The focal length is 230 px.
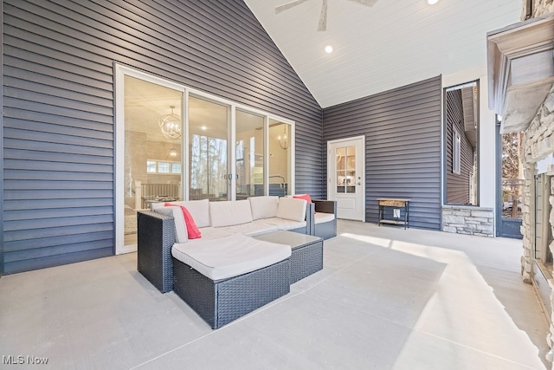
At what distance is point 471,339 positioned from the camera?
142cm

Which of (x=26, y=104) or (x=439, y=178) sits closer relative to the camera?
(x=26, y=104)

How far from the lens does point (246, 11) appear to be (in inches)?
189

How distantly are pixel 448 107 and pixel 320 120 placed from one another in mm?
3095

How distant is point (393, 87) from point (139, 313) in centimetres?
619

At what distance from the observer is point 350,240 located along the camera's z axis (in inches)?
155

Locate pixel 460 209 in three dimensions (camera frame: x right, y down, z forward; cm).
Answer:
(362, 48, 450)

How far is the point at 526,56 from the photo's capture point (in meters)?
1.09

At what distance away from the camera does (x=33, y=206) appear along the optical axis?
2.55m

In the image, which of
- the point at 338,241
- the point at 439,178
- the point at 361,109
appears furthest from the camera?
the point at 361,109

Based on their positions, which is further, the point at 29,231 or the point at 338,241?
the point at 338,241

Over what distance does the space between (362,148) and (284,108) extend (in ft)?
7.45

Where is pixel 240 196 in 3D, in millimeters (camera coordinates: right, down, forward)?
(-761, 233, 4711)

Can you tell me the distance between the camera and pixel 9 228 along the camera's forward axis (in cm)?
243

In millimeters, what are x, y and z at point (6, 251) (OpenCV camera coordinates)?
(-2866, 706, 2414)

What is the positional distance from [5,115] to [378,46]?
19.1 ft

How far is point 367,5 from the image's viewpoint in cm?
305

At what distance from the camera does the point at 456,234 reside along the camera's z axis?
444cm

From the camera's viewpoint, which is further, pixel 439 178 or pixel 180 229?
pixel 439 178

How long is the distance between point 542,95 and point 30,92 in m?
4.48

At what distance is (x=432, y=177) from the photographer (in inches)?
191

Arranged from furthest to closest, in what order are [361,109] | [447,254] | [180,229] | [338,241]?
[361,109] → [338,241] → [447,254] → [180,229]

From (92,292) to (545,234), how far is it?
3.90m
